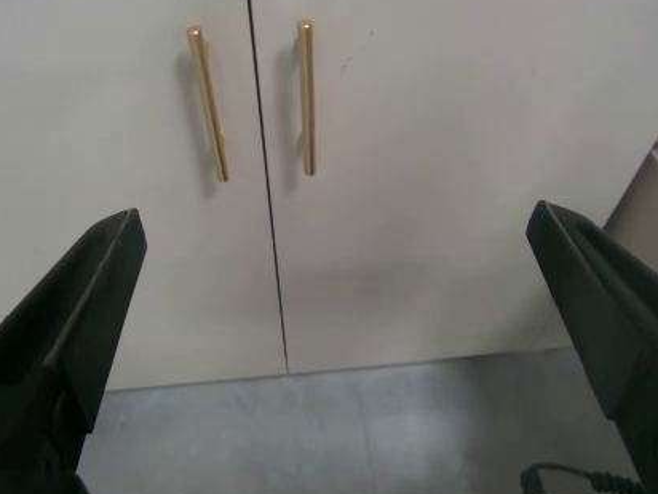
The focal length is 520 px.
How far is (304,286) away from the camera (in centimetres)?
62.1

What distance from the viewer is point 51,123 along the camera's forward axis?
397mm

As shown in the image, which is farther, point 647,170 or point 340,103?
point 647,170

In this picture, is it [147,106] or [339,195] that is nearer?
[147,106]

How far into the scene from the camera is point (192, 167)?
450 mm

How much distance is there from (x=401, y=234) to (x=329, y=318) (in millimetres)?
176

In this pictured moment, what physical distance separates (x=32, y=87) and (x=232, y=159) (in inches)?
6.36

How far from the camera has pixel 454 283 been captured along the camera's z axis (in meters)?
0.672

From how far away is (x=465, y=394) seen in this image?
0.924 m

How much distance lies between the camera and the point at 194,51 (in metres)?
0.355

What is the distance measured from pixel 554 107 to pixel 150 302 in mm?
468

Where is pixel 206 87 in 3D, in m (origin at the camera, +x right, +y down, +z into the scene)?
(-0.089, -0.117, 0.374)

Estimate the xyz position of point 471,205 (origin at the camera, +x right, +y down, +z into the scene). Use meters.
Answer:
(0.149, -0.044, 0.554)

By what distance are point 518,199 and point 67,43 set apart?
443 mm

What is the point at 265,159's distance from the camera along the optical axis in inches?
18.01

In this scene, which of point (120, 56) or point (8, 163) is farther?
point (8, 163)

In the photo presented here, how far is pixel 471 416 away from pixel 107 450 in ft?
1.996

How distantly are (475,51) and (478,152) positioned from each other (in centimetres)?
11.0

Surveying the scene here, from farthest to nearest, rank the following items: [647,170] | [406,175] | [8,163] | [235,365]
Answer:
[235,365]
[647,170]
[406,175]
[8,163]

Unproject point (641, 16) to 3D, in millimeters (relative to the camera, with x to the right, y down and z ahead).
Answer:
(240, -177, 410)

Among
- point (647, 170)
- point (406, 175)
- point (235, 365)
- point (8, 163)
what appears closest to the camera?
point (8, 163)

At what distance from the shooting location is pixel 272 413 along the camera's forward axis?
88.5 cm

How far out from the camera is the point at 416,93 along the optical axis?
429 mm
